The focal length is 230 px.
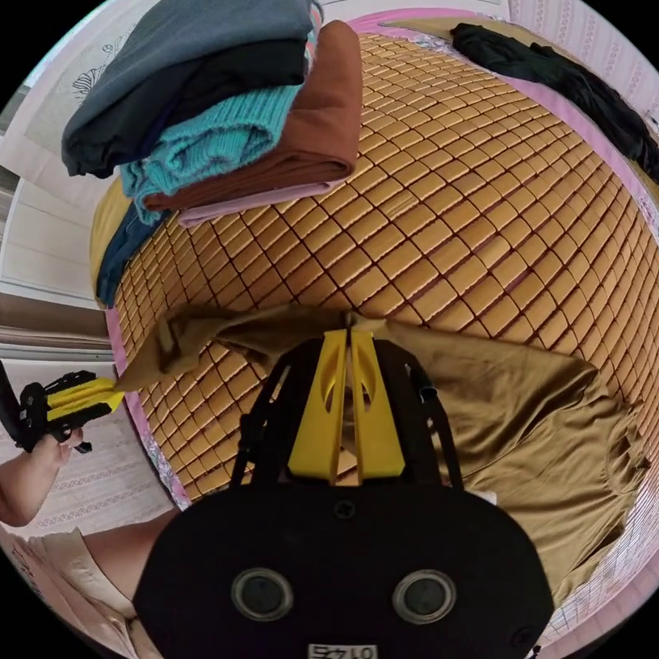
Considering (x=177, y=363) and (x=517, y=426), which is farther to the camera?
(x=177, y=363)

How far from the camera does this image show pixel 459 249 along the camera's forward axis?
193 millimetres

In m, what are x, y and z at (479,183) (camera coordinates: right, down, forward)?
(0.167, -0.166, 0.191)

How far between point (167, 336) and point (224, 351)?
89 millimetres

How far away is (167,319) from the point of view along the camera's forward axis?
0.845 feet

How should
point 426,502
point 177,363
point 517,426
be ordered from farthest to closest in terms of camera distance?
1. point 177,363
2. point 517,426
3. point 426,502

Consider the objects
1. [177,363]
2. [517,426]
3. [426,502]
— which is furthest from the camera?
[177,363]

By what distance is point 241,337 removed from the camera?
234 mm

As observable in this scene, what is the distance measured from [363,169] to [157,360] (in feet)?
1.184

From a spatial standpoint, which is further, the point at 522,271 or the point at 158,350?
the point at 158,350

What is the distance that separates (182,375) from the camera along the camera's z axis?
0.277 m

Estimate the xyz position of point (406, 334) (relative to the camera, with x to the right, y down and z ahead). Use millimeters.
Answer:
(69, 5, 195)

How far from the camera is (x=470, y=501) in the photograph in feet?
0.131

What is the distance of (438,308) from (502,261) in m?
0.089

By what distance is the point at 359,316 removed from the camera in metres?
0.205

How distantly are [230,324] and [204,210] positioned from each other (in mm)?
175

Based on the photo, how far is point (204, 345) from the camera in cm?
25.4

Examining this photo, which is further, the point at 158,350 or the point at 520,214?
the point at 158,350

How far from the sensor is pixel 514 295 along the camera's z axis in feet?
0.572

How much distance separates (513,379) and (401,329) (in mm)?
119

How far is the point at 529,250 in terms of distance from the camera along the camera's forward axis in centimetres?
17.2

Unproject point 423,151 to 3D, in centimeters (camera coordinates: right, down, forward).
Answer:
(11.1, -21.7, 21.2)

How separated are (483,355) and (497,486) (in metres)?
0.142
